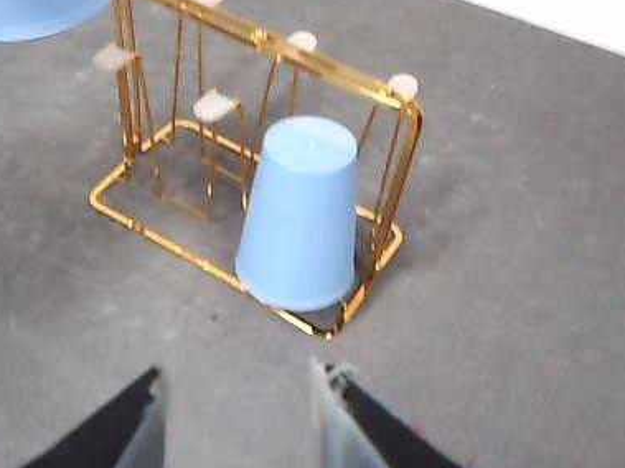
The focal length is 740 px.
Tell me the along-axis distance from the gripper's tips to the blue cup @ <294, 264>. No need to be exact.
31cm

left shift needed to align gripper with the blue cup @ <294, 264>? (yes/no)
no

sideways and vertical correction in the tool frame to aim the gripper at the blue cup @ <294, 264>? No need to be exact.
right by 3cm and down by 11cm

